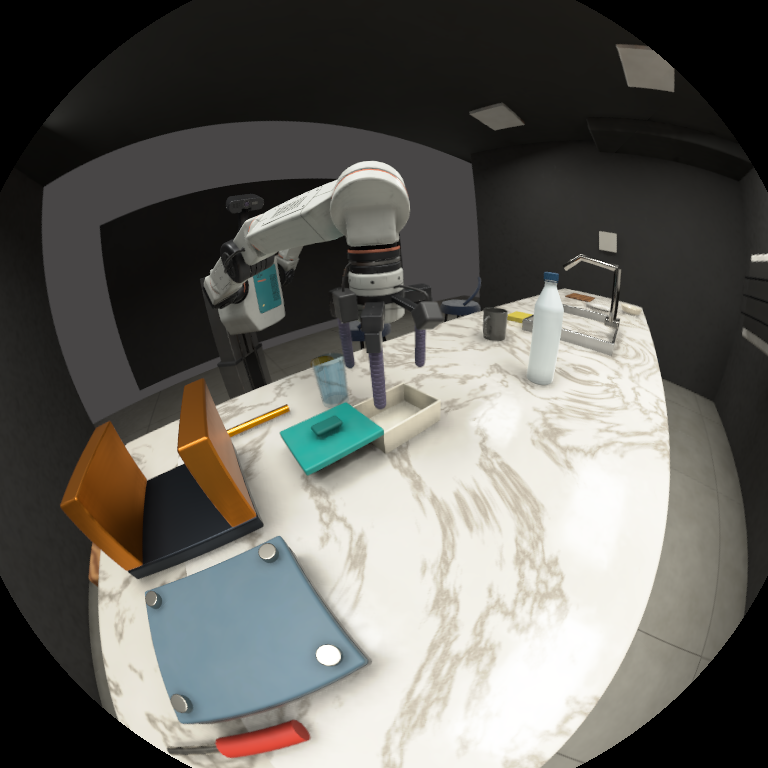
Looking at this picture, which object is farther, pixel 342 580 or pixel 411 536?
pixel 411 536

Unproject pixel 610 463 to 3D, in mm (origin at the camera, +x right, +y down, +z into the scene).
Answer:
(374, 131, 297)

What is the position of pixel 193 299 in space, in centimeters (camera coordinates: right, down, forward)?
(-331.7, -147.2, 348.5)

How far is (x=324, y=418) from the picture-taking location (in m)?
0.409

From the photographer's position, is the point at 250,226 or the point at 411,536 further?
the point at 250,226

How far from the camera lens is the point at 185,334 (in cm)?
358.2

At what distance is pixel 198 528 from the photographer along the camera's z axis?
0.810ft

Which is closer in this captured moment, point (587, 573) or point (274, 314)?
point (587, 573)

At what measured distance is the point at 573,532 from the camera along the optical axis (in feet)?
0.732

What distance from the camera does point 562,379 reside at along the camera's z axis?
55.0 cm

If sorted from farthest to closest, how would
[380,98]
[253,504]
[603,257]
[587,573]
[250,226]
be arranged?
[603,257] → [380,98] → [250,226] → [253,504] → [587,573]

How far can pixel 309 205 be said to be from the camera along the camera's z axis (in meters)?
0.259

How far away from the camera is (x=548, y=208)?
8.150 ft

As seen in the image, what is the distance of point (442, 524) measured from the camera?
28.0 centimetres

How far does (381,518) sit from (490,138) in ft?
14.269

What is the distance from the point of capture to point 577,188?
200.2 centimetres

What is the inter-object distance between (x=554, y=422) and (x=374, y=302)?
0.396 meters

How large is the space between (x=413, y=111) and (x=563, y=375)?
10.607 ft

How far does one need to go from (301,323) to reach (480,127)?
4665mm

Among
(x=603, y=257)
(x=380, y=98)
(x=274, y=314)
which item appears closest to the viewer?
(x=274, y=314)

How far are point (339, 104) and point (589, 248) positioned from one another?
3417mm

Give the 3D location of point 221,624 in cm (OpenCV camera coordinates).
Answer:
(-14.7, 21.7, 12.6)

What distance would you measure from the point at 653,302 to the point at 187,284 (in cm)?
692.8
